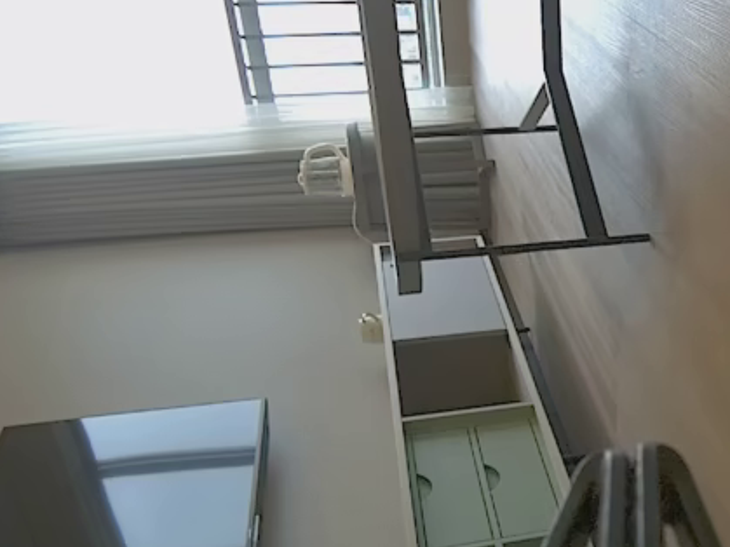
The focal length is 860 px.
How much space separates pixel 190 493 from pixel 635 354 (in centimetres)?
125.1

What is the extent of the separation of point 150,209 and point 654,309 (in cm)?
279.0

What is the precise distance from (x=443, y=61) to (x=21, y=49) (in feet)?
5.379

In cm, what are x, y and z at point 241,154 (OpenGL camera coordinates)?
(-47.1, 47.8, -382.3)

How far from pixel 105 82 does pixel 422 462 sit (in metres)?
2.630

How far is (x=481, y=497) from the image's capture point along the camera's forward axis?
70.92 inches

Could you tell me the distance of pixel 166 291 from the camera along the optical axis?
140.20 inches

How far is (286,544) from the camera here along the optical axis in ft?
7.545

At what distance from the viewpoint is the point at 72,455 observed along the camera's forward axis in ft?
8.537

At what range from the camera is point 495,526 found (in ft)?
5.651

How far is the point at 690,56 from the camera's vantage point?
1250 millimetres

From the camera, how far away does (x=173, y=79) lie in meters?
3.967

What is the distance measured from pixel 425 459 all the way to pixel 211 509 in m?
0.663

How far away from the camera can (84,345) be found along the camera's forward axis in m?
3.293

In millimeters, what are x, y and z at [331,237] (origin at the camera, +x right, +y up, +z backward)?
(-123, 146, -3822)

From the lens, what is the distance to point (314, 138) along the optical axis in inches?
148.62

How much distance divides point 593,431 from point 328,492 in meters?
0.751

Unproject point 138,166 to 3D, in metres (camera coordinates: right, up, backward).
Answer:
(-0.863, 0.420, -3.875)
